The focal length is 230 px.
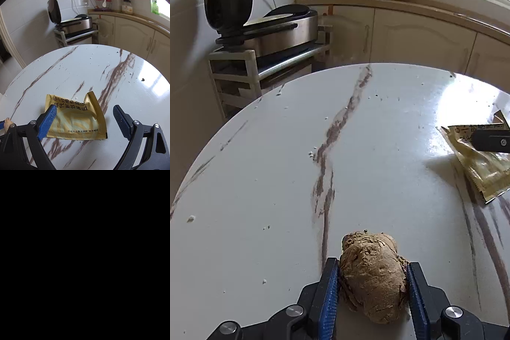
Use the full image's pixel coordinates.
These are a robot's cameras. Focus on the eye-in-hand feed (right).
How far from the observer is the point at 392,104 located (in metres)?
0.27

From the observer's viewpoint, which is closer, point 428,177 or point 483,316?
point 483,316

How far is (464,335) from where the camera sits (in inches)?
1.98

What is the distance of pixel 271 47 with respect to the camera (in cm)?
66.7

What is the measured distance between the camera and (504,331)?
5.1cm

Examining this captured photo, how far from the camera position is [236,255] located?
0.466ft

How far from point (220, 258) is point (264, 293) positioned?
0.144 ft

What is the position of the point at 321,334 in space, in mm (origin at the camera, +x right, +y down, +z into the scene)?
(-8, 53, 63)

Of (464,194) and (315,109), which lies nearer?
(464,194)

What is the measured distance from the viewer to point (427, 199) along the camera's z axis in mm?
169

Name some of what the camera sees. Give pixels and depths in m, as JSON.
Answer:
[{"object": "tabletop", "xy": [252, 173], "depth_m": 0.196}]

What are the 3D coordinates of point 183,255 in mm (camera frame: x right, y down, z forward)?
(-123, 57, 142)

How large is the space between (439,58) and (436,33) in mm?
105

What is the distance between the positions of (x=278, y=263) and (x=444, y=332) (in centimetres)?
10.8

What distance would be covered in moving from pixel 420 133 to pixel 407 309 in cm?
17.2

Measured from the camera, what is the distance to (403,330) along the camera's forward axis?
10.4 cm

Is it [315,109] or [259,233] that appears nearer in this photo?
[259,233]

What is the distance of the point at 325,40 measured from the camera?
2.853 ft
